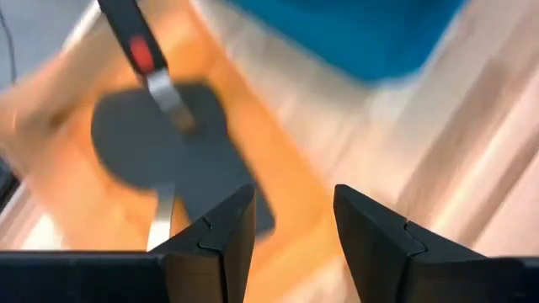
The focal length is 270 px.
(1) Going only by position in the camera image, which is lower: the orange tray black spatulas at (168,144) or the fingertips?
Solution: The fingertips.
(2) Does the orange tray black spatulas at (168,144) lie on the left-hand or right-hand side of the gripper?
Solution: Left.
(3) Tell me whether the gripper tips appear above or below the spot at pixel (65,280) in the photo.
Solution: Above.
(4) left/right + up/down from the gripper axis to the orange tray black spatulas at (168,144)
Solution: 12.2 cm to the left; 3.6 cm down.
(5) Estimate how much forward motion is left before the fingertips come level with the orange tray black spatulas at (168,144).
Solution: 18.5 cm.
